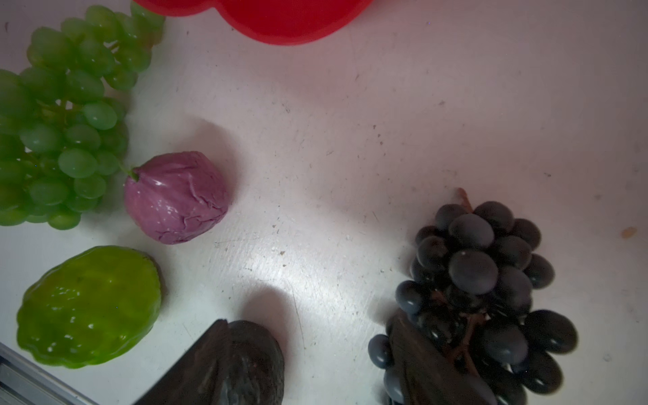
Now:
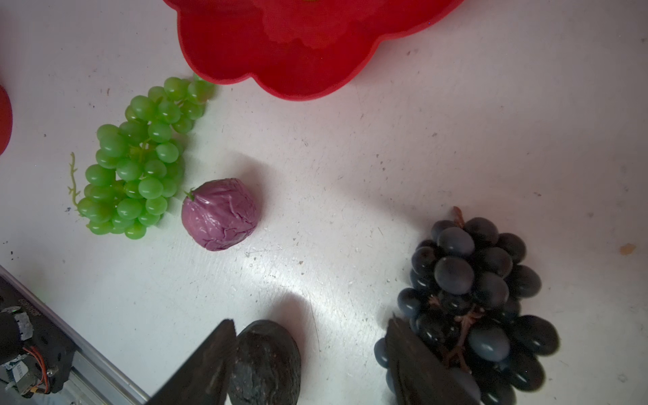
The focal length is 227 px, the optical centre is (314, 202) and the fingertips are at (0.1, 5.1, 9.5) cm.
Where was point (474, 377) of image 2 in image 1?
[483, 377]
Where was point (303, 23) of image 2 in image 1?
out of view
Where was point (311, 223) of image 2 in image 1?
[293, 207]
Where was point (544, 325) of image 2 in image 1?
[561, 321]
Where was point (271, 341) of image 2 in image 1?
[249, 348]
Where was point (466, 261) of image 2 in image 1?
[488, 255]
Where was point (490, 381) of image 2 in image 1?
[501, 384]
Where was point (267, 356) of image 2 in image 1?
[246, 367]
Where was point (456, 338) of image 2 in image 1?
[462, 335]
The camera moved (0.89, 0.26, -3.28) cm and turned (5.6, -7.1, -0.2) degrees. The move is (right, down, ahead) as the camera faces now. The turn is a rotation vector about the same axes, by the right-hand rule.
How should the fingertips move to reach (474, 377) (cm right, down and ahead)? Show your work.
Match in image 1: (483, 377)
Lens distortion: small
Corrected for the turn = (483, 377) rotated by (-5.6, 7.1, 0.2) degrees = (550, 441)
Shift in x = 550 - 474 = 76 px
Pixels from centre = 550 - 314 = 236 px
Depth = (focal length * move right - pixels from centre * move ahead) / shift = (227 * 0.89 - 236 * (-3.28)) / 76 = (202.03 - (-774.08)) / 76 = 976.11 / 76 = 12.8 cm
Right of the camera ≈ 9.0 cm
Down from the camera ≈ 9.2 cm
From the fingertips = (right, down, depth) - fingertips = (9.0, 9.2, 12.8) - (0.1, 5.1, 9.5) = (8.9, 4.1, 3.3) cm
Is that point where the fingertips would close? no
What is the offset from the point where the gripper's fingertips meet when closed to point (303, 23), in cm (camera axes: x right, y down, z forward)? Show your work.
Match in image 1: out of view, so can't triangulate
Depth ≈ 20.2 cm
Right of the camera ≈ -1.0 cm
Down from the camera ≈ -14.8 cm
From the fingertips = (right, down, depth) - fingertips = (-1.0, -14.8, 20.2) - (0.1, 5.1, 9.5) = (-1.1, -19.9, 10.7) cm
Is that point where the fingertips would close? no
